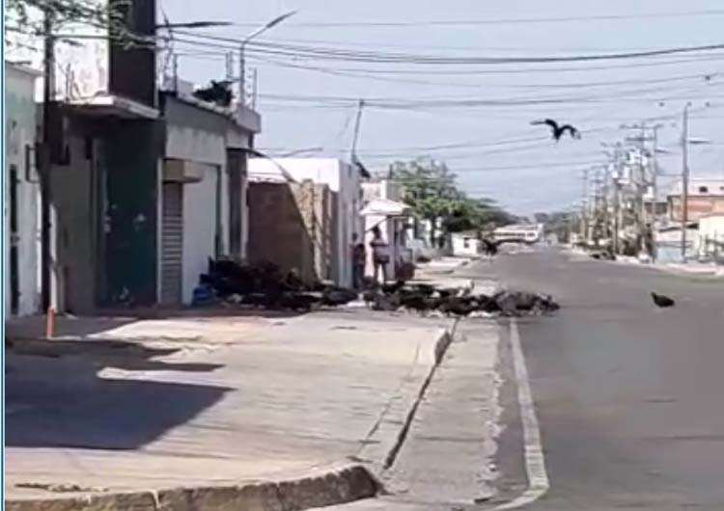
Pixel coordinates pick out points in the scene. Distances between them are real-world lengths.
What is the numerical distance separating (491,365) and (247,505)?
16.0 metres

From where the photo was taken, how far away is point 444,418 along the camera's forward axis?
19625 mm

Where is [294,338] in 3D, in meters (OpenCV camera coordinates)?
(-1.01, 1.26, 29.86)

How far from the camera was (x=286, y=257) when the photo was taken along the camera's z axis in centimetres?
5472

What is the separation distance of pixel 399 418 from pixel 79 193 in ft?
60.3

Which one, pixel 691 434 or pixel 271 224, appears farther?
pixel 271 224

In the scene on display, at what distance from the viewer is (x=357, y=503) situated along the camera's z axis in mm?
13062

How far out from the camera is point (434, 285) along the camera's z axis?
194ft

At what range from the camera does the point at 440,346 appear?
101 ft

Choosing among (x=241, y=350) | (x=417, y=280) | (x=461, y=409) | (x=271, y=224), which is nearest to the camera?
(x=461, y=409)

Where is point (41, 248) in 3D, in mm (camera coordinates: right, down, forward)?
(-5203, -118, 32250)

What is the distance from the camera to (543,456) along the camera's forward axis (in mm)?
15703

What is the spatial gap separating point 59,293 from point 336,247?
81.6ft

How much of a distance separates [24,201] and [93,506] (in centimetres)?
2058

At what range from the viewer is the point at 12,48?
30.0 metres

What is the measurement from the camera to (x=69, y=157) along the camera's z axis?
3453 centimetres

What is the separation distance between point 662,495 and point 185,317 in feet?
72.0

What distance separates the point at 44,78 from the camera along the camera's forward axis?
32.6 meters

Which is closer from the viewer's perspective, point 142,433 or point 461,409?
point 142,433

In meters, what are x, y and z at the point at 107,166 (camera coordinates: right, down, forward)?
(-4.85, -1.70, 37.84)

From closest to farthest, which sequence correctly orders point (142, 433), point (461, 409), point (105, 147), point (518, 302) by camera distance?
point (142, 433), point (461, 409), point (105, 147), point (518, 302)

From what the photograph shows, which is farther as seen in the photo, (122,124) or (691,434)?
(122,124)

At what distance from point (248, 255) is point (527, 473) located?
38438 millimetres
